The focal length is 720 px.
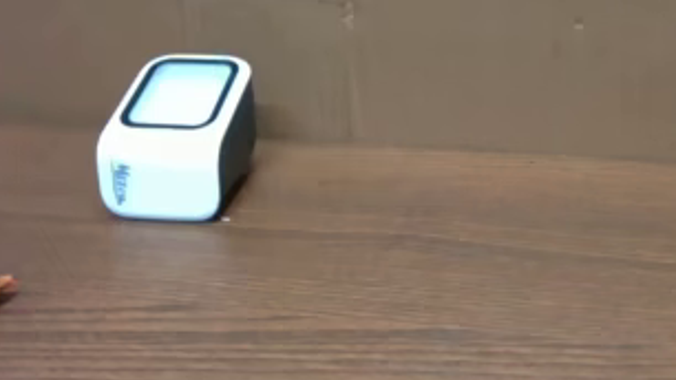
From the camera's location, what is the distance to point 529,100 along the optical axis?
0.59m

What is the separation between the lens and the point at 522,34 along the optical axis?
56.9cm

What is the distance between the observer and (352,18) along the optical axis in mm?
604

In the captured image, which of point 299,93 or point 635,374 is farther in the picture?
point 299,93

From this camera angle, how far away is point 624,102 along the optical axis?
1.872ft

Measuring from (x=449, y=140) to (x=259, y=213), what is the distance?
0.615 feet

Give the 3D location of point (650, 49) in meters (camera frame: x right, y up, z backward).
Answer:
(0.252, 0.114, -0.545)

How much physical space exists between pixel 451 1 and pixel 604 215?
0.21m

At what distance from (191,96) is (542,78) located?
0.917 ft

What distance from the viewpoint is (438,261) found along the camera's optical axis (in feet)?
1.53

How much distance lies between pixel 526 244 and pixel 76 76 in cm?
45.6

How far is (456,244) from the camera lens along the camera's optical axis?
0.48 m

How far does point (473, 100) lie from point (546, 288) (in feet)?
0.73

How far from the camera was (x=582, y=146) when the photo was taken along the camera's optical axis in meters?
0.60

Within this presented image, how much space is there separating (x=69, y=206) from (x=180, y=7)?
0.20 m

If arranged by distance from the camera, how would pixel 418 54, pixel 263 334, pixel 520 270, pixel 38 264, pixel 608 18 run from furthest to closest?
pixel 418 54, pixel 608 18, pixel 38 264, pixel 520 270, pixel 263 334

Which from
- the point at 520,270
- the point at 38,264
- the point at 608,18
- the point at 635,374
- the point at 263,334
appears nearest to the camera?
the point at 635,374

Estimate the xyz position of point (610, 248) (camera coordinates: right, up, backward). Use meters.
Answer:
(0.185, -0.040, -0.464)

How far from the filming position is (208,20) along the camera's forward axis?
0.64 meters

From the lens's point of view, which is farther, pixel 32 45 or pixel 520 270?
pixel 32 45

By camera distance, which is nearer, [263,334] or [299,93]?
[263,334]

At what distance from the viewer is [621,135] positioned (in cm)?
58.4

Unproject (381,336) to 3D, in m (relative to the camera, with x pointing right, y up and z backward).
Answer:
(0.026, -0.082, -0.403)
